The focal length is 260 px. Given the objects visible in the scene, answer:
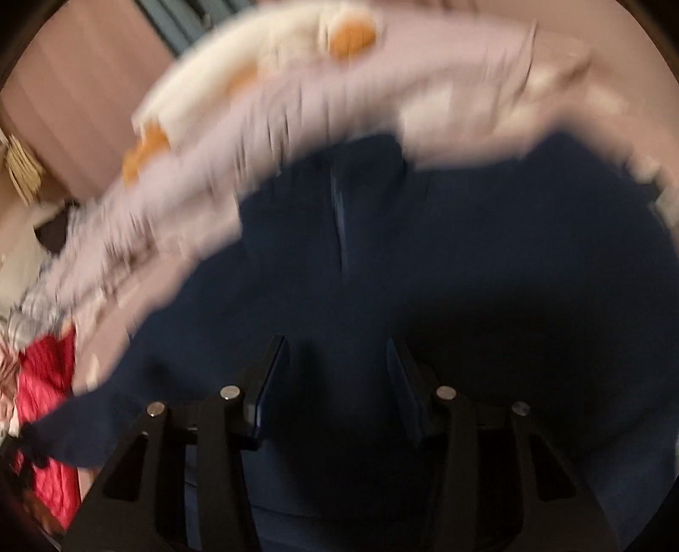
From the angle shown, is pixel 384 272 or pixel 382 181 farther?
pixel 382 181

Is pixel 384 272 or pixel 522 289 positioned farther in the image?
pixel 384 272

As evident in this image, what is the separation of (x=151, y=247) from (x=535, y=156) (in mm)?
436

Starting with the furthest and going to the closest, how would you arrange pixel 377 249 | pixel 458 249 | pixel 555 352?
pixel 377 249, pixel 458 249, pixel 555 352

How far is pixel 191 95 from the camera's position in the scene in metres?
0.31

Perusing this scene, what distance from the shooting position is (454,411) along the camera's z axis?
6.5cm

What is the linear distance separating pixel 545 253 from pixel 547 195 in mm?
44

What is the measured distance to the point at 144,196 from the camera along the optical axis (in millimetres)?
275

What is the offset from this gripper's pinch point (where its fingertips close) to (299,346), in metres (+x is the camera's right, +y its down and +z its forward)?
(-0.022, 0.000, 0.004)

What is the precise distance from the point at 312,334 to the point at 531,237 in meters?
0.13

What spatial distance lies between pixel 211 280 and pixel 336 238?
0.11m

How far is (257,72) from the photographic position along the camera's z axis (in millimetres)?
320

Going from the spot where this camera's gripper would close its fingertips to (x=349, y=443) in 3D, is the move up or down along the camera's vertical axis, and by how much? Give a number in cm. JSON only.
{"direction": "down", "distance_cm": 3.5}

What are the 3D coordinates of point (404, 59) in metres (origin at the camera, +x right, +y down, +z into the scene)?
(0.076, -0.259, 0.223)

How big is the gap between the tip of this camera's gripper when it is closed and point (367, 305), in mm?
26

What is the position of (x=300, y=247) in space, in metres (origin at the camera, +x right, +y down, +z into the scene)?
(-0.026, -0.019, 0.165)

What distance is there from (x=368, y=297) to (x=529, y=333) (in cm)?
8.1

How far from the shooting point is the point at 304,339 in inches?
5.30

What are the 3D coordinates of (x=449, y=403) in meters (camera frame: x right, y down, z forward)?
(0.034, 0.039, 0.069)

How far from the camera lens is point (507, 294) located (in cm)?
10.0

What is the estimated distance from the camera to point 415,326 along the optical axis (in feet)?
0.38

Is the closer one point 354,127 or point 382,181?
point 382,181

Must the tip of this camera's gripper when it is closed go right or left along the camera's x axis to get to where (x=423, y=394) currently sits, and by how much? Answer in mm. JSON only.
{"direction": "right", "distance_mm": 26}

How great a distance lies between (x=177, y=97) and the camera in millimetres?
311

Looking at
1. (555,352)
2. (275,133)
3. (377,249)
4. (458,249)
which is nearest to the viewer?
(555,352)

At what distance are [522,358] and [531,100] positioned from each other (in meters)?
0.27

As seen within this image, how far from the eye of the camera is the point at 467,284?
111mm
